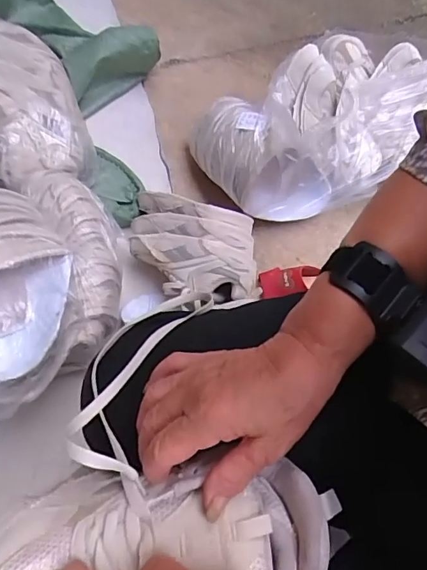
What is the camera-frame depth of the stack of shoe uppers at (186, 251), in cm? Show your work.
Opposite edges: (129, 245), (253, 245)
Physical size parallel to the image plane: about 20.2 cm
Apparent size = 253 - 129 = 124 px
Focal length: about 470 px
Distance = focal length * physical size / apparent size = 470 * 20.2 / 124 = 76.6 cm
